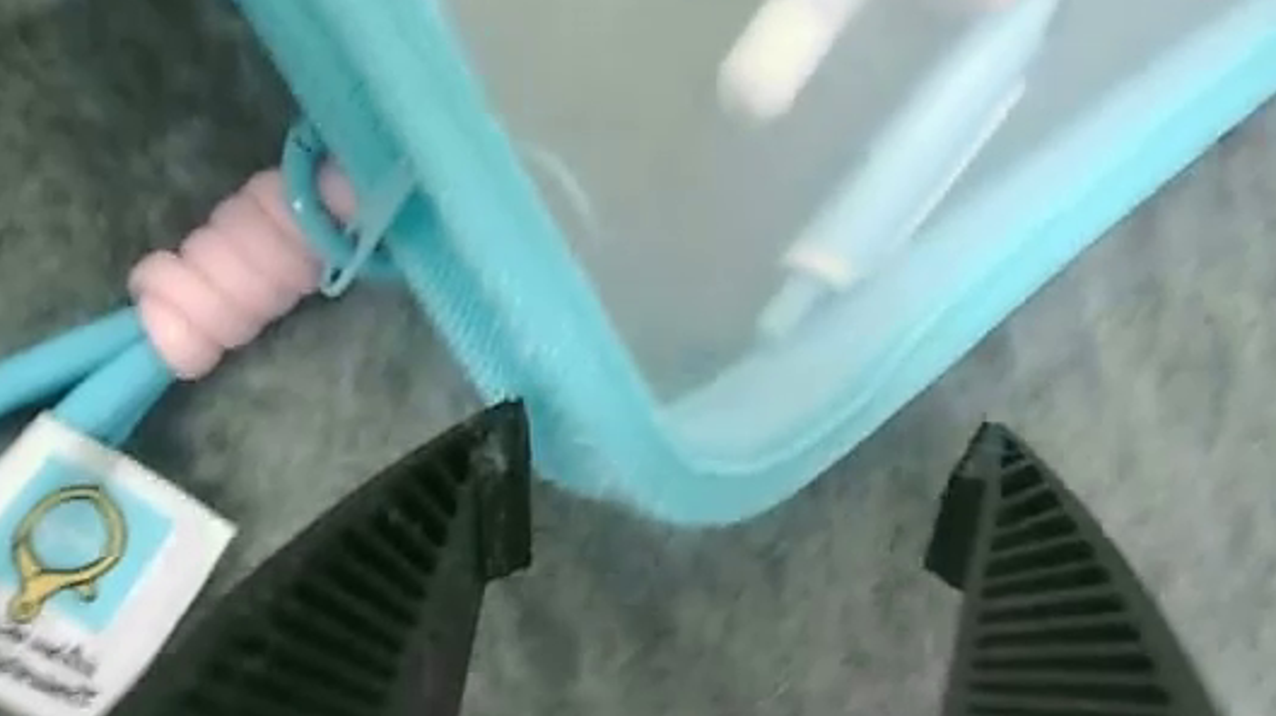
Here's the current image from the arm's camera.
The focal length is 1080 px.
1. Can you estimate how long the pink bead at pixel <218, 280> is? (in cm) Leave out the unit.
2.3
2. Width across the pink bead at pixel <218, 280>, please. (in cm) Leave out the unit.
1.5
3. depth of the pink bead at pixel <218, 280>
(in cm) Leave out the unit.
13.8
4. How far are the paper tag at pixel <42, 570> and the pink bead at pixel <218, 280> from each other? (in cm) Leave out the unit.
4.0
